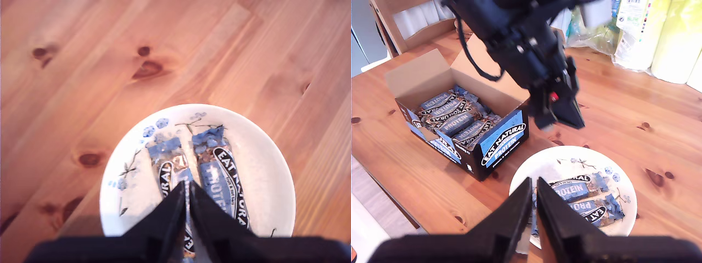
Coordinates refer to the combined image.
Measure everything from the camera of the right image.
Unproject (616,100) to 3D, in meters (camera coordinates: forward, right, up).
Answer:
(0.599, 0.209, 0.078)

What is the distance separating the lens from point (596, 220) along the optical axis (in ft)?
1.181

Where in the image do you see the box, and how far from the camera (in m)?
[504, 145], 0.458 m

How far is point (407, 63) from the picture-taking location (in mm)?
524

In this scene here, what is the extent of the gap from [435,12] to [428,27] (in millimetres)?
71

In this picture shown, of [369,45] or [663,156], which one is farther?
[369,45]

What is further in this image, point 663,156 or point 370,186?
point 370,186

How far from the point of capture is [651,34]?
598mm

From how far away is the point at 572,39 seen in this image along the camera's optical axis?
2.588 ft

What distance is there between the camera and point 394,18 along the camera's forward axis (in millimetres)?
798

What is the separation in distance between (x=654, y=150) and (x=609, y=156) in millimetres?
91

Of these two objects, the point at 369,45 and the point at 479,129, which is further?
the point at 369,45

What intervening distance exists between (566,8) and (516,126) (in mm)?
276

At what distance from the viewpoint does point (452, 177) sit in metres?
0.463

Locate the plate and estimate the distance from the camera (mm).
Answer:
(625, 189), 394 mm

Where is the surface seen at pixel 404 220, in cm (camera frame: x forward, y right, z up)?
(118.8, -60.1, -41.6)

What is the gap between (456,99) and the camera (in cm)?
56.2

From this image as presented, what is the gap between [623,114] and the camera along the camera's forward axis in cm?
56.3

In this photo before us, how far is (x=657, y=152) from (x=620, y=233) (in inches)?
8.09
